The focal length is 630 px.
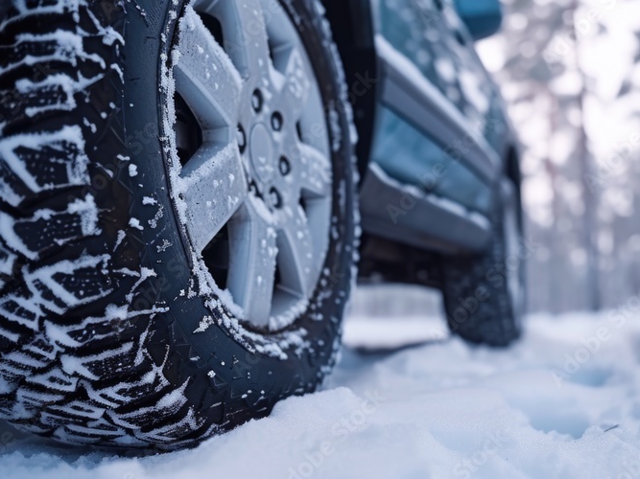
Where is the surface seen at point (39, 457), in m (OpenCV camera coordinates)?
(-0.46, 0.36, 1.09)

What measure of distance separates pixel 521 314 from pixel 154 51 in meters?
3.30

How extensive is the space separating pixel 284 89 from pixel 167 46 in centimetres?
40

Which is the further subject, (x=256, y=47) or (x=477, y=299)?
(x=477, y=299)

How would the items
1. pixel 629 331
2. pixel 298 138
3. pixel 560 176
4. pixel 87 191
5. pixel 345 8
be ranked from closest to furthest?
pixel 87 191 → pixel 298 138 → pixel 345 8 → pixel 629 331 → pixel 560 176

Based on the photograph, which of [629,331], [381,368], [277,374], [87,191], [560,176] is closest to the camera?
[87,191]

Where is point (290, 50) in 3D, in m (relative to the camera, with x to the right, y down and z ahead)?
(-0.07, -0.42, 1.41)

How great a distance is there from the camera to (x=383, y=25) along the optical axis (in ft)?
5.89

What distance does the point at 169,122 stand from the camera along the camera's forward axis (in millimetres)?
1012

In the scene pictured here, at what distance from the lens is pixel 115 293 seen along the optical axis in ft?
2.94

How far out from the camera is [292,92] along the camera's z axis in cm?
139

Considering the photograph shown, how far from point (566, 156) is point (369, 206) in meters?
24.9

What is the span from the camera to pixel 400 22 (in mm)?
1939

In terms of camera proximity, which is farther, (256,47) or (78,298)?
(256,47)

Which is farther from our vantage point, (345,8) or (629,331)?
(629,331)

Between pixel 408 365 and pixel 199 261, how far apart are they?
1311 mm

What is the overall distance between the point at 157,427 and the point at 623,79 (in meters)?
16.3

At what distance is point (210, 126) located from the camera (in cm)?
117

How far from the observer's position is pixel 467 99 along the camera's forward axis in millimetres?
2612

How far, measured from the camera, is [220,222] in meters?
1.12

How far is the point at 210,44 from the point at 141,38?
0.65ft

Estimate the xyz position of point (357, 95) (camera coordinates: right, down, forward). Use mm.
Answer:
(111, -426, 1847)

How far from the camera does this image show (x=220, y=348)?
3.49ft
